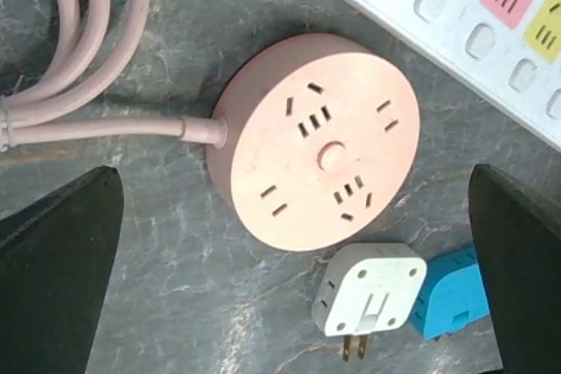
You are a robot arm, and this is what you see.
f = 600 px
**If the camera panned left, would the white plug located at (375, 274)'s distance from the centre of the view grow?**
yes

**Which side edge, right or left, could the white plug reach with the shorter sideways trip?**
right

